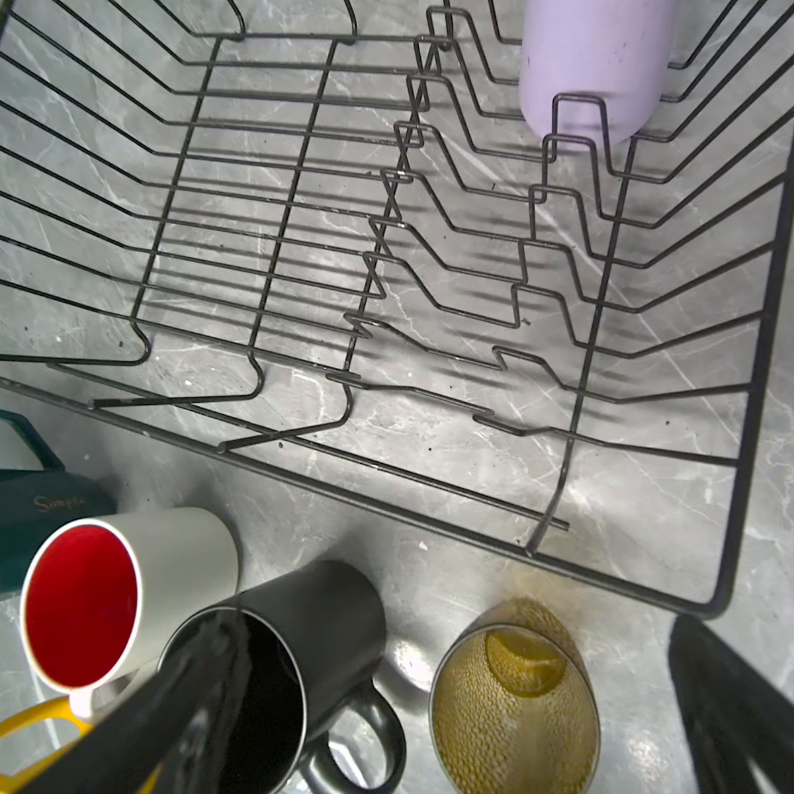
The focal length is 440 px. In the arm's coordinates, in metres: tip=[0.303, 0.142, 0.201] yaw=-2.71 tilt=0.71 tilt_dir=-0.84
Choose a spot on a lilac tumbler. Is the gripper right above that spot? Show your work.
Lilac tumbler: at (592, 69)
Spot straight below the gripper: (525, 533)
Error right in the picture ~ 0.049 m
Error up in the picture ~ 0.215 m
Picture right, in the arm's axes = (cos(yaw), sin(yaw)) = (cos(-2.71), sin(-2.71)) = (-0.908, -0.418)
Picture up, in the arm's axes = (-sin(yaw), cos(yaw)) = (0.418, -0.908)
Move = error right * picture right + error up * picture up = 0.049 * (-0.908, -0.418) + 0.215 * (0.418, -0.908) = (0.045, -0.216) m
Goal = tip + move = (0.303, 0.142) + (0.045, -0.216) = (0.348, -0.074) m
Distance to move = sqrt(0.045**2 + (-0.216)**2) = 0.221 m
Lined up (within 0.02 m)? 0.221 >= 0.02, so no
